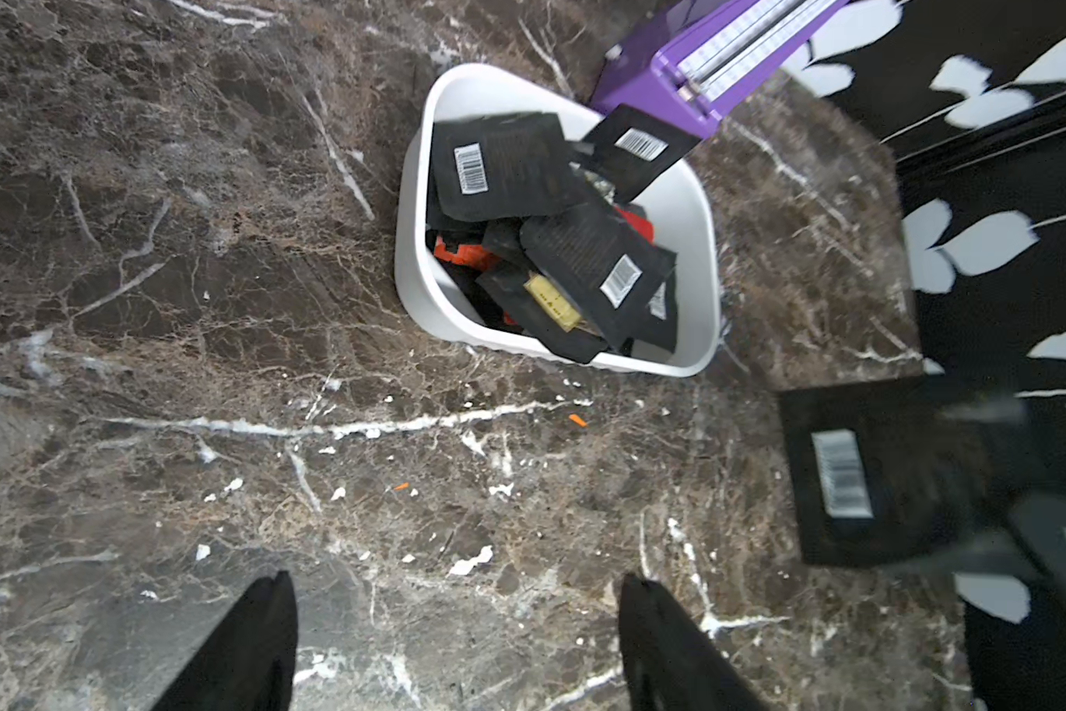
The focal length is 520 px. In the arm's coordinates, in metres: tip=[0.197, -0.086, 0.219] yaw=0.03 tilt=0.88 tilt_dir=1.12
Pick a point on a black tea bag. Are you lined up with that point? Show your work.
Black tea bag: at (636, 142)
Going straight down, the gripper lands at: (270, 518)
Gap right in the image: about 0.219 m
Gap up in the image: about 0.236 m
Image right, in the arm's axes = (cos(yaw), sin(yaw)) = (cos(0.03), sin(0.03)) = (1.000, 0.030)
Image up, in the arm's axes = (-sin(yaw), cos(yaw)) = (-0.030, 1.000)
Move = gap right * image right + gap up * image up = 0.219 * (1.000, 0.030) + 0.236 * (-0.030, 1.000) = (0.212, 0.243) m
New position = tip + move = (0.197, -0.086) + (0.212, 0.243) = (0.409, 0.157) m
Distance to move = sqrt(0.212^2 + 0.243^2) = 0.322 m
Lined up (within 0.02 m)? 0.322 >= 0.02, so no
